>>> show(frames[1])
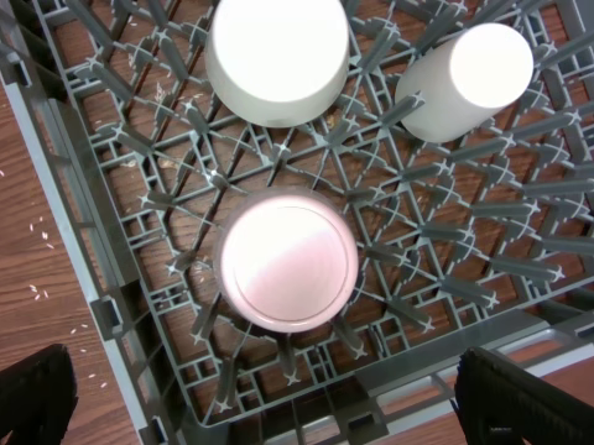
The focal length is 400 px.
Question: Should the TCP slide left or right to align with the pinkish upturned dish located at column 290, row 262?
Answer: Right.

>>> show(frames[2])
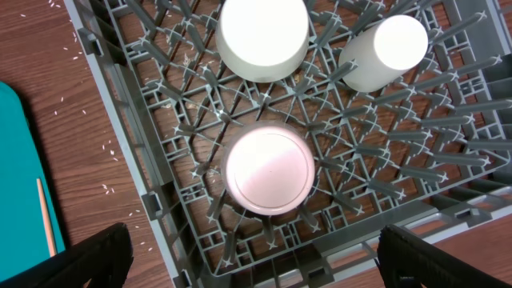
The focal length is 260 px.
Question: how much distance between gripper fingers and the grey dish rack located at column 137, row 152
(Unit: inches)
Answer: Roughly 9.8 inches.

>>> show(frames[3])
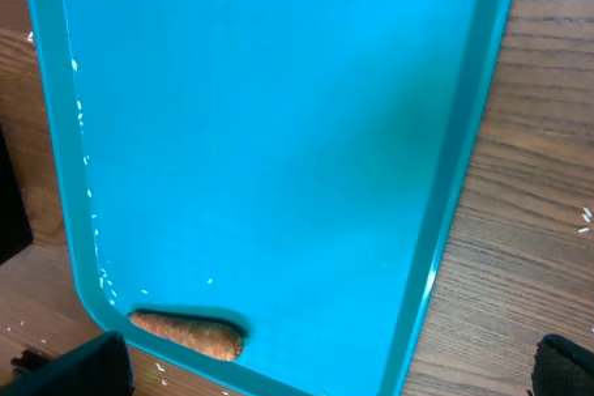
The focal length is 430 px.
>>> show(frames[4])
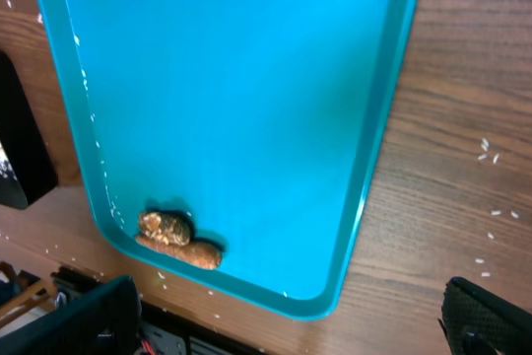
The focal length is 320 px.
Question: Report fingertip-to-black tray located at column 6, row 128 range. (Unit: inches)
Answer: Roughly 15.6 inches.

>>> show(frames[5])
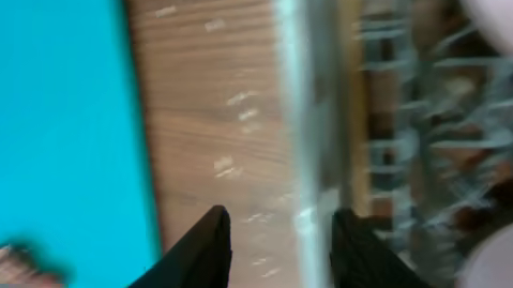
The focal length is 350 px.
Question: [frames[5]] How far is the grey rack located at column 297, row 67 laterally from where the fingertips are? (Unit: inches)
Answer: Right by 0.3 inches.

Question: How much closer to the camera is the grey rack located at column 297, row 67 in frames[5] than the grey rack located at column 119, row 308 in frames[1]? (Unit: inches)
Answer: 6.5 inches.

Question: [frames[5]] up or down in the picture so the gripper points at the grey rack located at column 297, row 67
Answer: Up.

